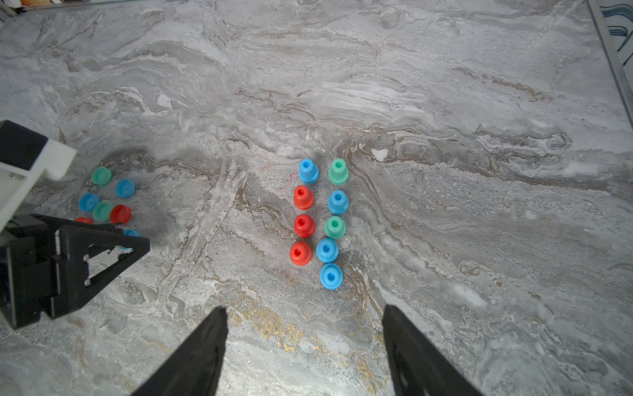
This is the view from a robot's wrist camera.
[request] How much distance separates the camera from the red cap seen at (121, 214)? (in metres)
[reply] Roughly 0.312 m.
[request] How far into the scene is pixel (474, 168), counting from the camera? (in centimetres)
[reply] Roughly 27.7 cm.
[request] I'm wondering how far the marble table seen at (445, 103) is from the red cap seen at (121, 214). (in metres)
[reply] Roughly 0.474 m.
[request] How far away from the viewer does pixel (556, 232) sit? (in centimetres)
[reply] Roughly 24.6 cm.
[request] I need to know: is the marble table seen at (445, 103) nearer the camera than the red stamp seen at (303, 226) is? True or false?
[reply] False.
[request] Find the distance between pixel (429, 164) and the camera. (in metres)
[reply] Roughly 0.285 m.
